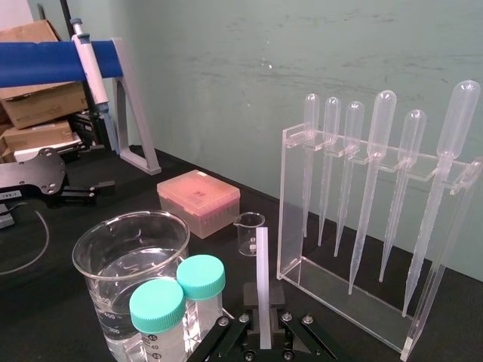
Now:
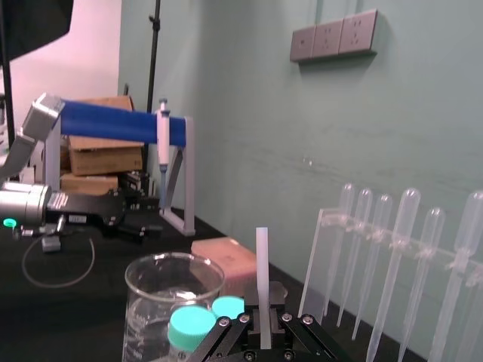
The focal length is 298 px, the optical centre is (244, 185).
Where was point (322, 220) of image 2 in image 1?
[287, 142]
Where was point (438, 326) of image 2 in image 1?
[420, 234]
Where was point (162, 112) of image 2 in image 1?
[80, 38]
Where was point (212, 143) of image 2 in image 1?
[159, 63]
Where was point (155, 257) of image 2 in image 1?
[107, 223]
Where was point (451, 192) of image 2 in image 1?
[422, 74]
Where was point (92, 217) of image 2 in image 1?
[27, 189]
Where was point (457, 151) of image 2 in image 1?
[428, 24]
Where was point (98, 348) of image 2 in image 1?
[80, 321]
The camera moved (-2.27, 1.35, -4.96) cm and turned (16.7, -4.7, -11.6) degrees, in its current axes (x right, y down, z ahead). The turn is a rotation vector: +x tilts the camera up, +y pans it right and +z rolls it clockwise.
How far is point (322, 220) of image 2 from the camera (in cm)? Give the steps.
Same point in image 1: (287, 142)
Lens distortion: small
With the camera's turn undone = (287, 142) rotated by (-16.7, 4.7, 11.6) degrees = (312, 241)
Shift in y = 241 - 220 = 21 px
Pixels from centre = 241 - 185 = 56 px
Depth = (focal length * move down - pixels from centre * move ahead) / shift = (298 * 1.35 - 56 * (-4.96)) / 21 = (402.3 - (-277.76)) / 21 = 680.06 / 21 = 32.4 cm
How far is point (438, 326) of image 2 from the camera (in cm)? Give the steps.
Same point in image 1: (420, 234)
Lens distortion: small
With the camera's turn undone = (420, 234) rotated by (-16.7, 4.7, 11.6) degrees = (453, 382)
Shift in y = 382 - 326 = 56 px
Pixels from centre = 382 - 185 = 197 px
Depth = (focal length * move down - pixels from centre * move ahead) / shift = (298 * 1.35 - 197 * (-4.96)) / 56 = (402.3 - (-977.12)) / 56 = 1379.42 / 56 = 24.6 cm
